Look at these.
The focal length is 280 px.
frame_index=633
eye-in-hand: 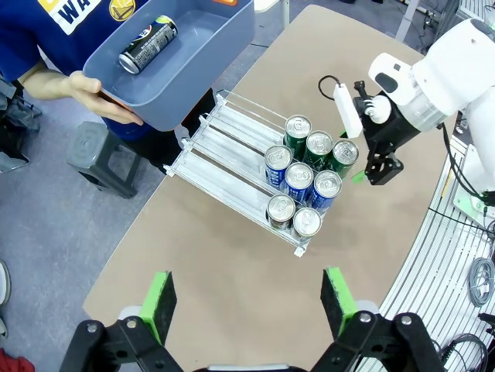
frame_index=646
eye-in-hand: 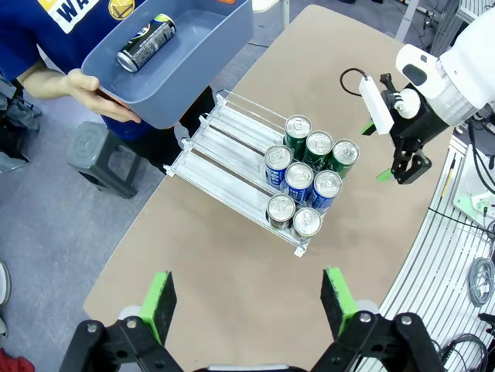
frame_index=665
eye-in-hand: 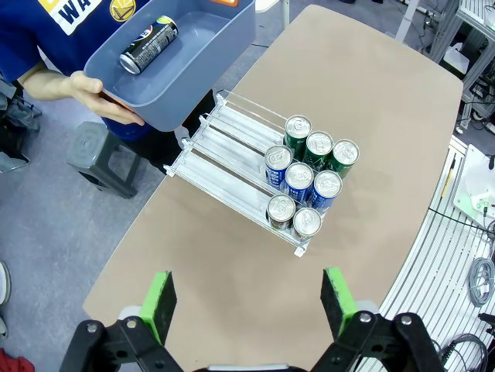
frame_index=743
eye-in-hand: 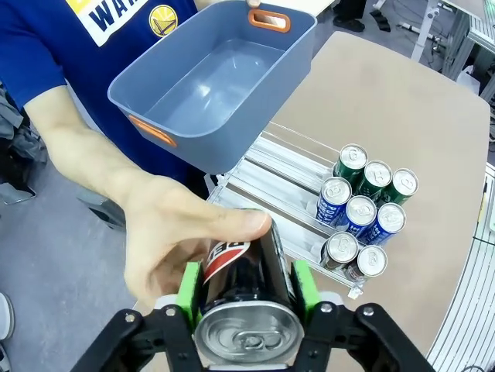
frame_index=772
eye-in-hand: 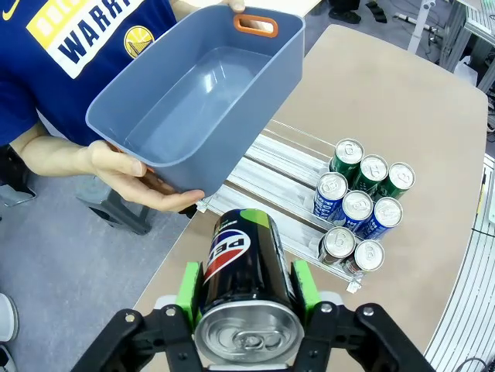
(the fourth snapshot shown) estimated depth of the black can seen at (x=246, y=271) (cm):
12.6
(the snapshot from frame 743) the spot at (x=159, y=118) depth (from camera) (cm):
40.3
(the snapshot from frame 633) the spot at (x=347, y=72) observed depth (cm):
71.3
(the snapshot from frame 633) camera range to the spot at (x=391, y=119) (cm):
33.8
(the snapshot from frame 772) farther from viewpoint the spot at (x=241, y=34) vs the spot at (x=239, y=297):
spot at (x=241, y=34)
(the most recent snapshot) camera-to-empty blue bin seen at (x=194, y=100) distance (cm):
42.8
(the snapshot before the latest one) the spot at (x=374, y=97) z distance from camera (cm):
68.6
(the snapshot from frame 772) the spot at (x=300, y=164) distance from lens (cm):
62.0
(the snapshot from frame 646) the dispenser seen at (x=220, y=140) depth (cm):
68.2
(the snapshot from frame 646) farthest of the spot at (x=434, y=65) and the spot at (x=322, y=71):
spot at (x=322, y=71)
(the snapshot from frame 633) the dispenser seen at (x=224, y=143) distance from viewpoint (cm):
67.9
